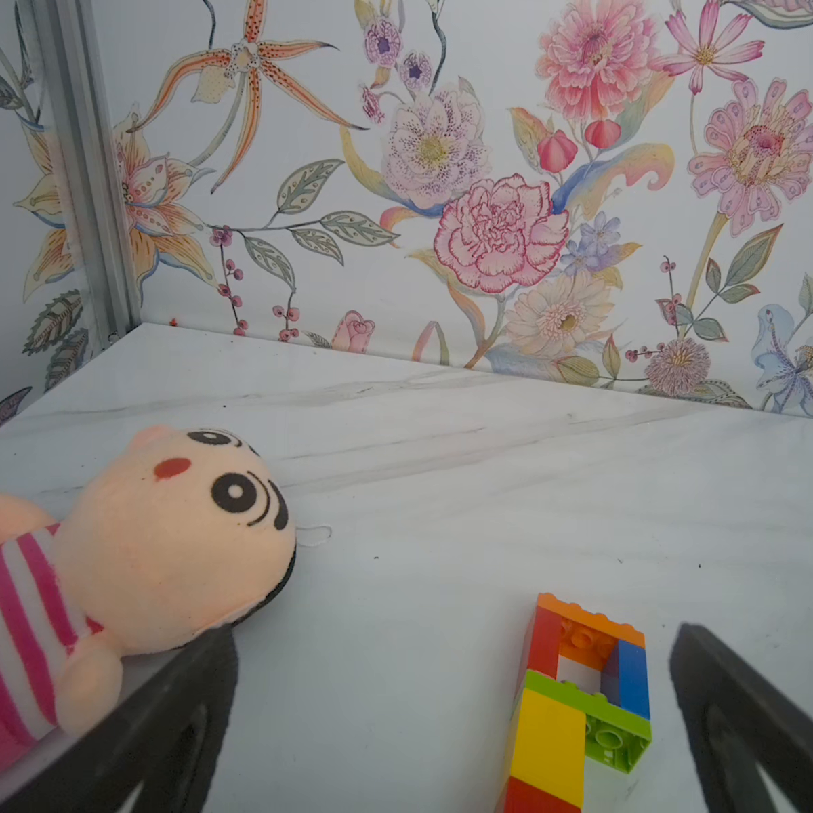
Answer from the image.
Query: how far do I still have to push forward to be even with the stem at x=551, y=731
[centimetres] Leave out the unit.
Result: 6.0
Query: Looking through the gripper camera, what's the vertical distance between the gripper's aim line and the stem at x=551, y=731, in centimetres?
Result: down by 13.6
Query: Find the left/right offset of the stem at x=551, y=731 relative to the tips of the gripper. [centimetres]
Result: right by 4.4
